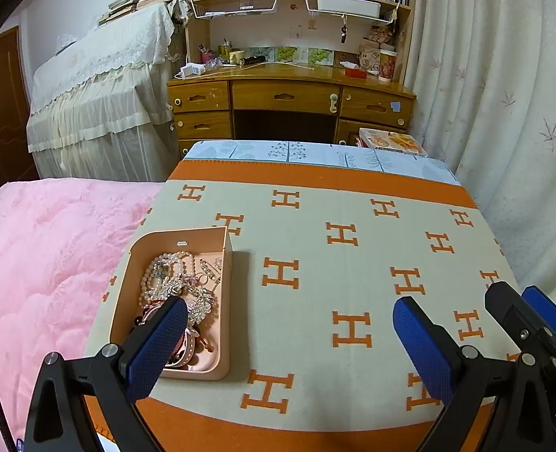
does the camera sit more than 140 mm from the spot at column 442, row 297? Yes.
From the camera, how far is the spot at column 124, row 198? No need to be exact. 627 mm.
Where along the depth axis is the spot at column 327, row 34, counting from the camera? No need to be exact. 1127 mm.
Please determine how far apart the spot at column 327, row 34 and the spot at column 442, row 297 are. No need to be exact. 1526 mm.
